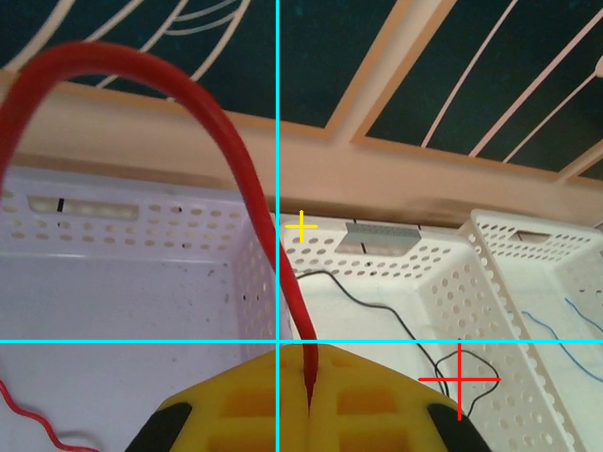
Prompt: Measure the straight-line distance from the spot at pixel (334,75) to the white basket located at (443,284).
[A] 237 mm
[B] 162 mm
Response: A

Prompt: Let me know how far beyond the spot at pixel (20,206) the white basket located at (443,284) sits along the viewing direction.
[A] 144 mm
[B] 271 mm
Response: A

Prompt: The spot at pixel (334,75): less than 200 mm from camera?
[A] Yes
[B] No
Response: B

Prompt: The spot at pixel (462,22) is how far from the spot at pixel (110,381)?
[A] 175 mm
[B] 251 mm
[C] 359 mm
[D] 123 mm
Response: C

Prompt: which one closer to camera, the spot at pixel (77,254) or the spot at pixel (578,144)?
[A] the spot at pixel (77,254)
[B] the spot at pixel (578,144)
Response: A

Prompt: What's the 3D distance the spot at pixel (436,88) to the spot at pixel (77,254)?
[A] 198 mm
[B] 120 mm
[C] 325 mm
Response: C

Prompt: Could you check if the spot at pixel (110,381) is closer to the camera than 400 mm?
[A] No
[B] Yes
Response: B

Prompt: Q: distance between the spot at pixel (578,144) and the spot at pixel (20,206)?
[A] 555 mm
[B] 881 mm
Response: A

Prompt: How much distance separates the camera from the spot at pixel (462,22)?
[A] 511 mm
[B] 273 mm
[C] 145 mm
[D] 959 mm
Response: B

